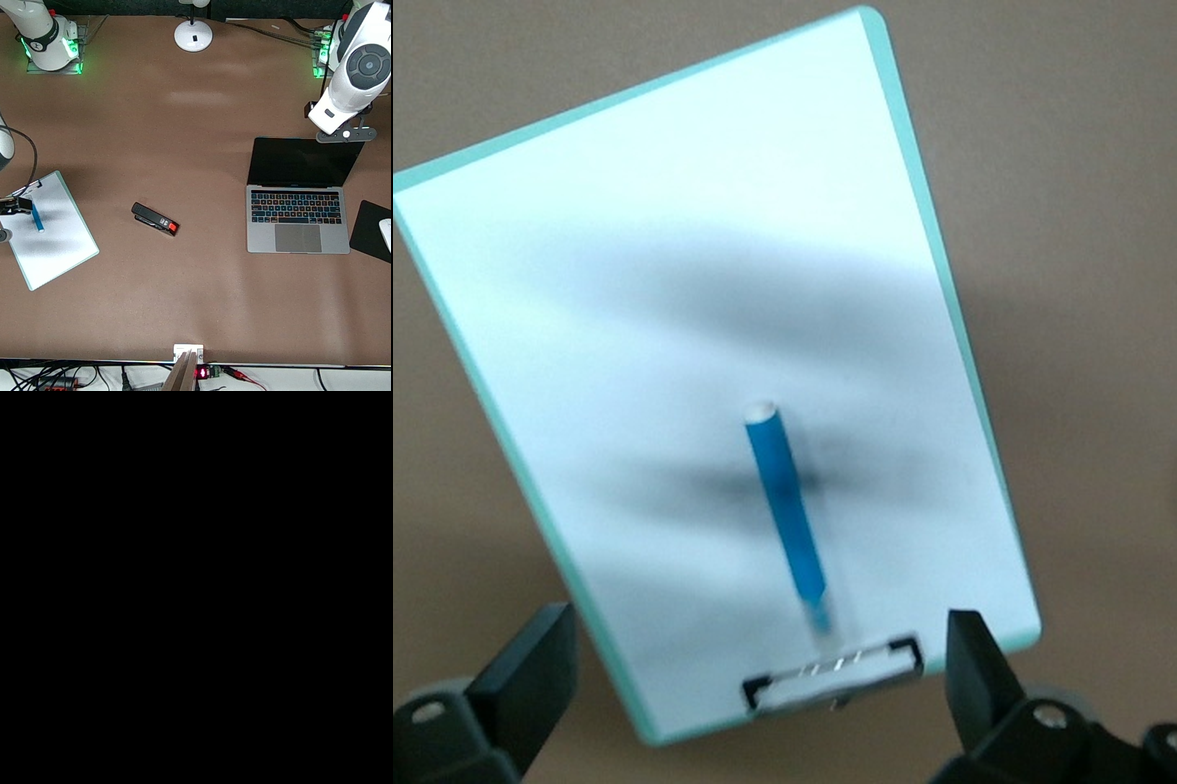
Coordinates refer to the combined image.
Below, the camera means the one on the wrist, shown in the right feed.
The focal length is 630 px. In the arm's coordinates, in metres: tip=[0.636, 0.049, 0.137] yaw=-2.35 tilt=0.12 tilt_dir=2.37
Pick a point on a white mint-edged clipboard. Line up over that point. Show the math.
White mint-edged clipboard: at (690, 327)
Going straight down, the gripper lands at: (782, 461)
Offset right in the image ≈ -0.040 m
Offset up in the image ≈ 0.060 m
Image right, in the arm's axes = (cos(yaw), sin(yaw)) = (cos(-2.35), sin(-2.35)) = (-0.703, -0.711)
Image up, in the arm's axes = (-sin(yaw), cos(yaw)) = (0.711, -0.703)
Move = offset right * image right + offset up * image up = -0.040 * (-0.703, -0.711) + 0.060 * (0.711, -0.703) = (0.071, -0.014) m
Target = tip + move = (0.636, 0.049) + (0.071, -0.014) = (0.707, 0.035) m
Distance to move = sqrt(0.071^2 + (-0.014)^2) = 0.072 m
Lined up already (within 0.02 m)? 0.072 >= 0.02, so no
